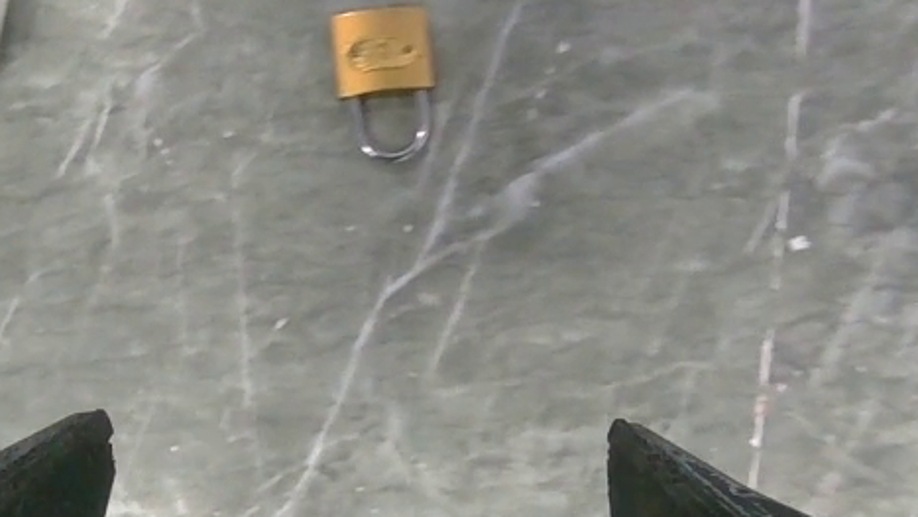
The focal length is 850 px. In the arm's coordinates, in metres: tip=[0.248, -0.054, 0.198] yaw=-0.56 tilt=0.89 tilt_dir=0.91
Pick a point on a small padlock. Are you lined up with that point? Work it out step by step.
Small padlock: pixel (380, 36)
Where the gripper would land if lowered vertically: (320, 375)
Offset right in the picture ≈ 0.022 m
Offset up in the picture ≈ 0.129 m
Picture right, in the arm's axes = (cos(yaw), sin(yaw)) = (cos(-0.56), sin(-0.56)) = (0.847, -0.531)
Picture up, in the arm's axes = (-sin(yaw), cos(yaw)) = (0.531, 0.847)
Move = offset right * picture right + offset up * picture up = 0.022 * (0.847, -0.531) + 0.129 * (0.531, 0.847) = (0.087, 0.098) m
Goal = tip + move = (0.248, -0.054) + (0.087, 0.098) = (0.335, 0.044) m
Length of the move = sqrt(0.087^2 + 0.098^2) = 0.131 m
Lined up (within 0.02 m)? 0.131 >= 0.02, so no
